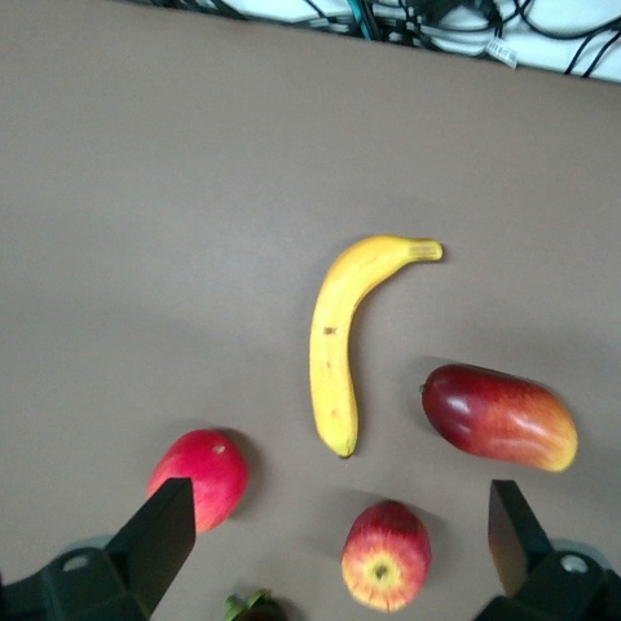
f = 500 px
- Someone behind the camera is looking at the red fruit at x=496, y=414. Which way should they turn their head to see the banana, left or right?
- Left.
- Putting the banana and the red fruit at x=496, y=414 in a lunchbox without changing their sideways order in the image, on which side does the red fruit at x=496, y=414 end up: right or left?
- Right.
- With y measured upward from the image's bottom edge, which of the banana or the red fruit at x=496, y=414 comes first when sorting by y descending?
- The banana.
